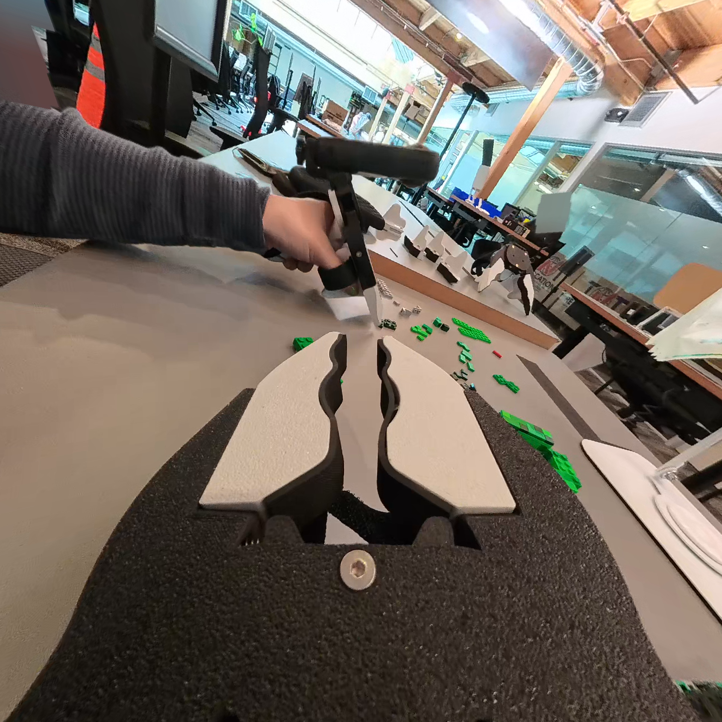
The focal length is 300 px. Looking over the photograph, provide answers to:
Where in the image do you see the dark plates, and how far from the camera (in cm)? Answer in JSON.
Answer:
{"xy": [389, 323], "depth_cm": 37.5}

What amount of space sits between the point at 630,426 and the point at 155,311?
277.9 centimetres

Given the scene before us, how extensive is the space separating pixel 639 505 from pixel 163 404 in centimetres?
45.2

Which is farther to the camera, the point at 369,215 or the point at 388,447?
the point at 369,215

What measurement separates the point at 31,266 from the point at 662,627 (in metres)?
0.571

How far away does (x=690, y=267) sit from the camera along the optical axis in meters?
1.479

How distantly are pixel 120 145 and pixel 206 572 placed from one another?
1.019ft

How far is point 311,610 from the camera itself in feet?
0.147

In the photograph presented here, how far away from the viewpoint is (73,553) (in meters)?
0.109

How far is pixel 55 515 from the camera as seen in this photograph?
0.115 metres

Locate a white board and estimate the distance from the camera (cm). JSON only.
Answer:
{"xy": [644, 492], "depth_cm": 35.4}

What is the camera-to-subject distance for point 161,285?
0.792 ft

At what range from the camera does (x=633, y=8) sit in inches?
125.05

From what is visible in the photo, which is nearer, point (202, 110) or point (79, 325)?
point (79, 325)

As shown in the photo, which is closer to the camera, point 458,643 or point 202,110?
point 458,643

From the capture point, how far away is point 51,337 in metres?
0.166

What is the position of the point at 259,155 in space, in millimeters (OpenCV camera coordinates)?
(-224, -454, 668)

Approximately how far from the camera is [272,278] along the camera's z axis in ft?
1.104

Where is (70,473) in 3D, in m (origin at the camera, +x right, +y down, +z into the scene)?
(-0.121, 0.047, 0.126)

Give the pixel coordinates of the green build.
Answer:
(539,441)
